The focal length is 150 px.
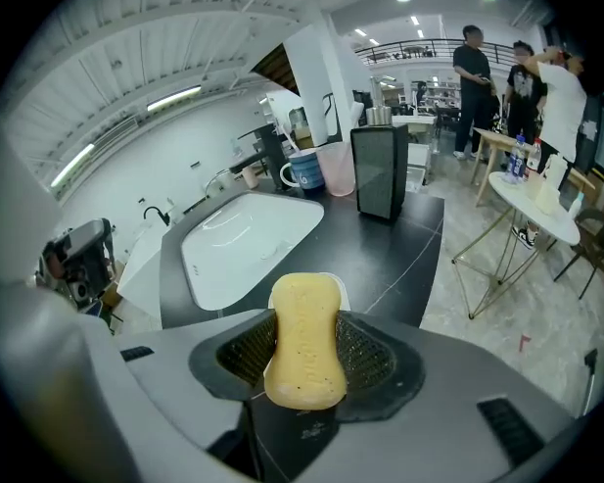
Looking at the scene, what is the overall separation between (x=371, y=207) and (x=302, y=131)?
3.285 metres

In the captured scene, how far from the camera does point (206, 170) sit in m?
3.568

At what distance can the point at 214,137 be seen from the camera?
332.0cm

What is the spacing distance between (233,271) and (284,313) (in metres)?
0.171

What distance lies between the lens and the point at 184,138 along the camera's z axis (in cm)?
284.9

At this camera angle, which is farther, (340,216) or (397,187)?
(340,216)

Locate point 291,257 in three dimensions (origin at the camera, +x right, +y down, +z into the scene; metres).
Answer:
(-0.016, 0.023, 0.214)

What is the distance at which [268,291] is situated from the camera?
7.11 inches

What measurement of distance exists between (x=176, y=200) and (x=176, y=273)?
4635mm

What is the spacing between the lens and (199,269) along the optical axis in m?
0.262

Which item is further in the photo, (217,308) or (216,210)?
(216,210)

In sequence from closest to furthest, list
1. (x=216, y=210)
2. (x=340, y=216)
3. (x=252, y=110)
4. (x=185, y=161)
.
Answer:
1. (x=340, y=216)
2. (x=216, y=210)
3. (x=185, y=161)
4. (x=252, y=110)

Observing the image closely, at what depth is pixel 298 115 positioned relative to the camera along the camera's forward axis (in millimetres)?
3118

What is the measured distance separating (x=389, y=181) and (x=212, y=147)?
4.927 meters

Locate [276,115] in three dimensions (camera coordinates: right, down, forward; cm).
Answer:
(-89.0, -425.5, 403.6)

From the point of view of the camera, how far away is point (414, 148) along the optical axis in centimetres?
129.2

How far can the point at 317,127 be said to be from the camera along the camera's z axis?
2505 mm

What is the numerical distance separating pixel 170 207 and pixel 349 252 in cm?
426.7

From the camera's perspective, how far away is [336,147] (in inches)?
9.93

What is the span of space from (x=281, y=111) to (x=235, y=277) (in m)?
5.671

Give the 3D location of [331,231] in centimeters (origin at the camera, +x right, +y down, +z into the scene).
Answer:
(4.6, -1.5, 22.8)

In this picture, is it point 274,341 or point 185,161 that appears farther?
point 185,161

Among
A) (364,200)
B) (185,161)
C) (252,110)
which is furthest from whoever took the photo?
(252,110)
